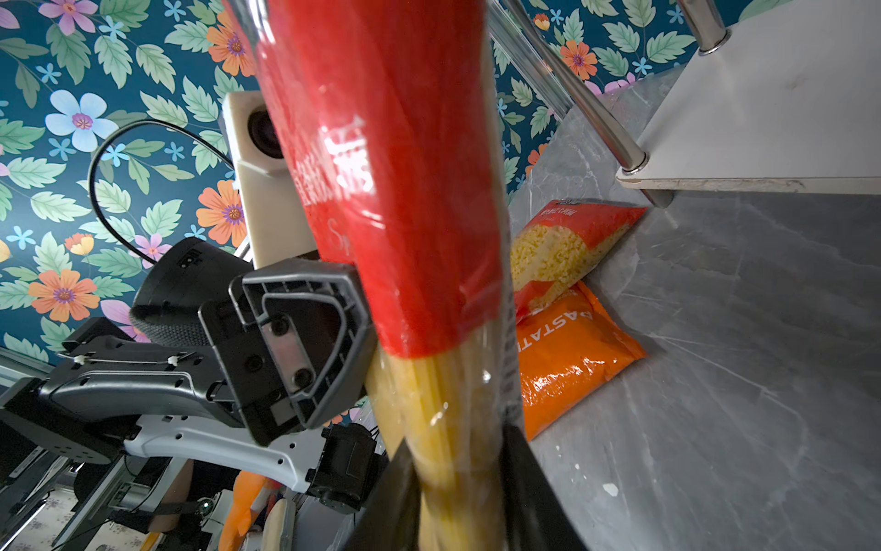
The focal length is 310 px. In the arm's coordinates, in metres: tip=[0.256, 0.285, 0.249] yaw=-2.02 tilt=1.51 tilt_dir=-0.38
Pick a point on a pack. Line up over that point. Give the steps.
Pack: pixel (429, 239)
Spot straight below the gripper: below the picture
Offset right in the picture ~ 0.044 m
Offset up in the picture ~ 0.001 m
Picture right, in the arm's axes = (cos(yaw), sin(yaw)) = (cos(-2.02), sin(-2.02)) = (-0.434, -0.901)
Picture up, in the arm's axes = (-sin(yaw), cos(yaw)) = (0.901, -0.434)
Move = offset right * picture right + offset up * picture up = 0.044 * (-0.434, -0.901) + 0.001 * (0.901, -0.434) = (-0.018, -0.040) m
New position = tip + move = (0.256, 0.285) + (-0.018, -0.040) = (0.238, 0.245) m
Length of the move = sqrt((-0.018)**2 + (-0.040)**2) = 0.044 m
Lined up to begin with (within 0.02 m)? 0.044 >= 0.02, so no
